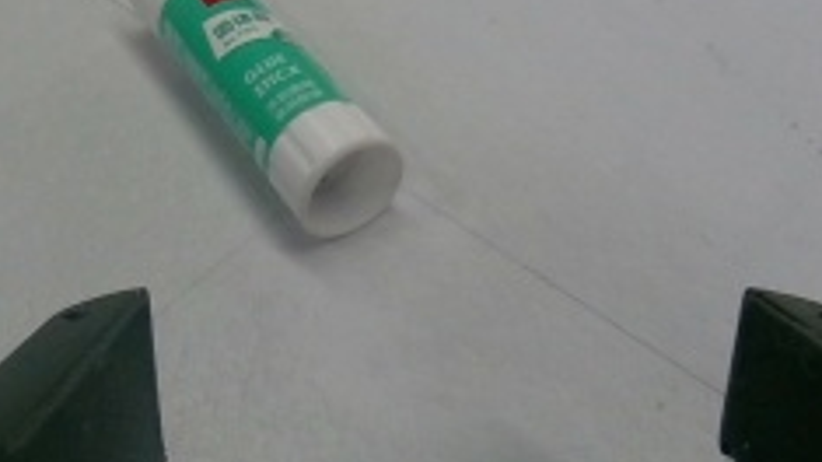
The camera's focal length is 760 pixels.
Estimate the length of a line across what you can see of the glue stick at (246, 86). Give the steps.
True size ≈ 2.3 cm
Edge pixels: (217, 110), (300, 45)
Apparent size = √((300 − 217)² + (110 − 45)²) = 105 px
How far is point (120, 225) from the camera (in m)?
0.17
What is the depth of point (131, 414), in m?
0.09
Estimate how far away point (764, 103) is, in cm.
18.6
